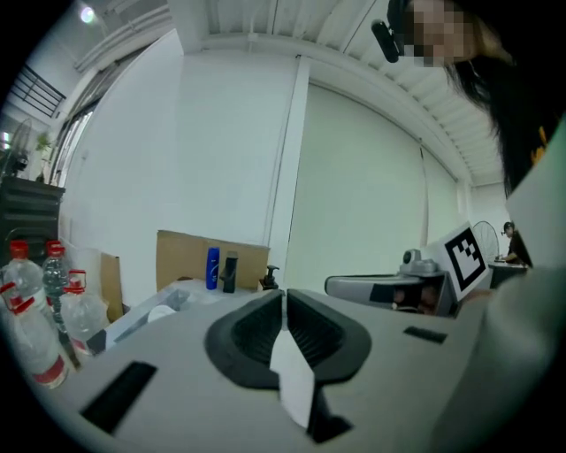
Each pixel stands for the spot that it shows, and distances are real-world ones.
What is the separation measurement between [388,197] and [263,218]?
45.52 inches

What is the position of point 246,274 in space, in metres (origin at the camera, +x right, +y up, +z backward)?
(-0.177, -0.237, -0.596)

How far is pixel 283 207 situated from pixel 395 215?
115.1 cm

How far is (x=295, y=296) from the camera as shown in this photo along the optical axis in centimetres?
9.4

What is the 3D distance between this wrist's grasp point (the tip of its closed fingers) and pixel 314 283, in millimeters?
850

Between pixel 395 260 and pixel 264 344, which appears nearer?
pixel 264 344

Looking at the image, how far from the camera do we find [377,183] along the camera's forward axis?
1.008m

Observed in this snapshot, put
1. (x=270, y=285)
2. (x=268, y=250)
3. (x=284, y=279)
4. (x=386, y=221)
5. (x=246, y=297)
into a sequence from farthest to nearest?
1. (x=386, y=221)
2. (x=284, y=279)
3. (x=268, y=250)
4. (x=270, y=285)
5. (x=246, y=297)

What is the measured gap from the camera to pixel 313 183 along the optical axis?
0.875 meters

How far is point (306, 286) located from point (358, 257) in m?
0.477

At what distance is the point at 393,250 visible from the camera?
1.060m

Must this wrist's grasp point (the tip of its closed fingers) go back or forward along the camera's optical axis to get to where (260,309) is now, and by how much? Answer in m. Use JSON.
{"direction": "back", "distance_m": 0.034}

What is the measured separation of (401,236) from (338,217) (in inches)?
32.36

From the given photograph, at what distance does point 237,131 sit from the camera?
0.645 metres

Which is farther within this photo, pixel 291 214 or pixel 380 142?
pixel 380 142

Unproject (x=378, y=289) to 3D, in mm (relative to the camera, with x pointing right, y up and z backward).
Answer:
(95, -66, -110)

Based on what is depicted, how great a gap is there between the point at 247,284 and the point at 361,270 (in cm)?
89.1

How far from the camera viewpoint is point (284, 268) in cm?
64.5

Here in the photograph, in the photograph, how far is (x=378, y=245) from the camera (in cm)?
101.0

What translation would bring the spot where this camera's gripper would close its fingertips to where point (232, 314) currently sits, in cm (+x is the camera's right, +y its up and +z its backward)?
(-3.7, 0.2, 4.6)

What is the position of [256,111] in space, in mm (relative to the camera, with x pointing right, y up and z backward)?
(-170, 690, -664)

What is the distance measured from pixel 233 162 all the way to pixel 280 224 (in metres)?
0.409

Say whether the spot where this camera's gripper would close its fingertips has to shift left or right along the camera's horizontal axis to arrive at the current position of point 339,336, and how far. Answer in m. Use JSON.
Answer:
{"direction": "right", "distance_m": 0.019}

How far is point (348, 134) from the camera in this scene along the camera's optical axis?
3.153 feet

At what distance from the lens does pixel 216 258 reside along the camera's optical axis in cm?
50.2

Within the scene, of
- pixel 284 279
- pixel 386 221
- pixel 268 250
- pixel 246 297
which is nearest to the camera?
pixel 246 297

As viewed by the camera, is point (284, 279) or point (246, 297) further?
point (284, 279)
